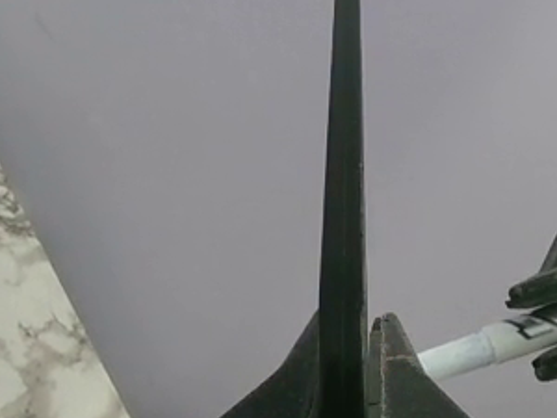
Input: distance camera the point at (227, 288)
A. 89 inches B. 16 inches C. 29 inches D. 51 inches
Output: C. 29 inches
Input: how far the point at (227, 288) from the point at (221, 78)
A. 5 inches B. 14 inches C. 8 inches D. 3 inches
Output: C. 8 inches
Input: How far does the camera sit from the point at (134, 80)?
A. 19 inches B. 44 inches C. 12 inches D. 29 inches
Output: D. 29 inches
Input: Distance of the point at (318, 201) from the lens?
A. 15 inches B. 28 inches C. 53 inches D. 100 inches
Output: B. 28 inches
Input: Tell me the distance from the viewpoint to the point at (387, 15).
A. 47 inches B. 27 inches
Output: B. 27 inches
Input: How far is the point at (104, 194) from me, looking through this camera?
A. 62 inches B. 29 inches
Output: B. 29 inches
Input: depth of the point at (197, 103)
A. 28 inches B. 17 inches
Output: A. 28 inches
